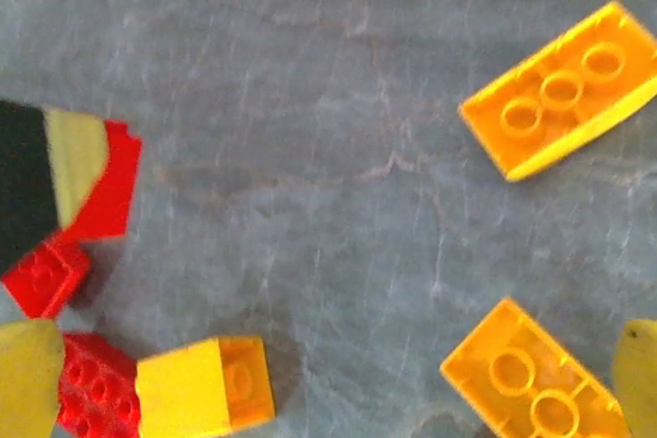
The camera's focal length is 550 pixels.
Q: Starting from the middle of the photo, should the arm slide left or right to avoid the yellow lego seen at (579, 86)?
A: Left
Q: To set a block down between the yellow block seen at (206, 389) and the yellow lego seen at (579, 86) in the image, which side of the yellow lego seen at (579, 86) should it go on, right or left?
A: Left
Q: Would a gripper starting at the right edge of the image have more or less risk of hitting the yellow block seen at (206, 389) than one at the left edge?
A: Less
